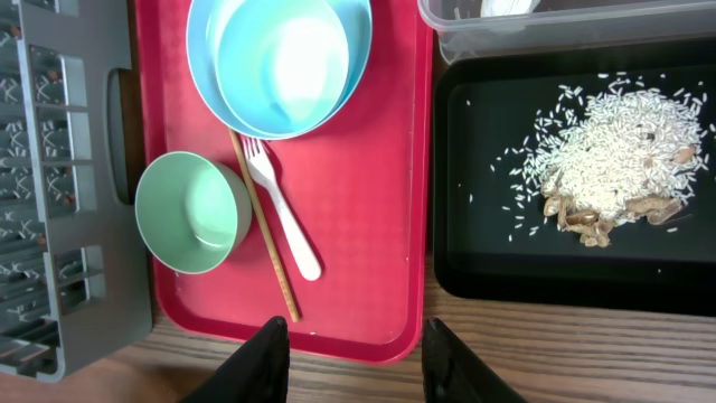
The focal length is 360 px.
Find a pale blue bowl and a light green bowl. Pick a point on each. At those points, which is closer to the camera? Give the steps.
Pale blue bowl: at (282, 55), depth ~ 34.0 cm
Light green bowl: at (192, 205), depth ~ 39.3 cm
Compare the depths: 34.0 < 39.3
Answer: pale blue bowl
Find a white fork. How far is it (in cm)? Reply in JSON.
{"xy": [262, 172], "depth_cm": 36.0}
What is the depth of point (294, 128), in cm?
33.9
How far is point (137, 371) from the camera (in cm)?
45.7
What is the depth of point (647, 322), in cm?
29.4
